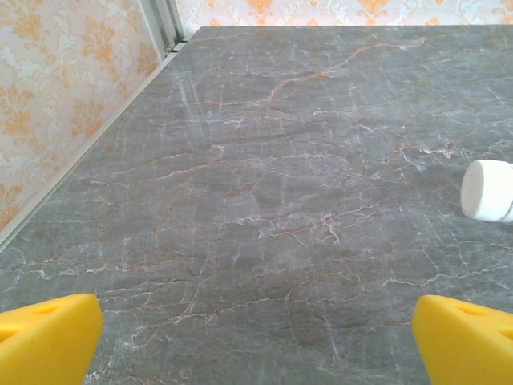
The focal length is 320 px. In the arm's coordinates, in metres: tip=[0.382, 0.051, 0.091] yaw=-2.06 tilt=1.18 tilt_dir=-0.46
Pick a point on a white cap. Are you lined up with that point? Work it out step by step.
White cap: pixel (487, 190)
Where the gripper would land, going straight down: (273, 374)
Error right in the picture ≈ 0.114 m
Error up in the picture ≈ 0.070 m
Picture right, in the arm's axes = (cos(yaw), sin(yaw)) = (cos(-2.06), sin(-2.06)) = (-0.470, -0.883)
Picture up, in the arm's axes = (-sin(yaw), cos(yaw)) = (0.883, -0.470)
Move = error right · picture right + error up · picture up = 0.114 · (-0.470, -0.883) + 0.070 · (0.883, -0.470) = (0.008, -0.134) m
New position = tip + move = (0.382, 0.051) + (0.008, -0.134) = (0.390, -0.083) m
Length of the move = √(0.008² + (-0.134)²) = 0.134 m
Lined up (within 0.02 m)? 0.134 ≥ 0.02, so no
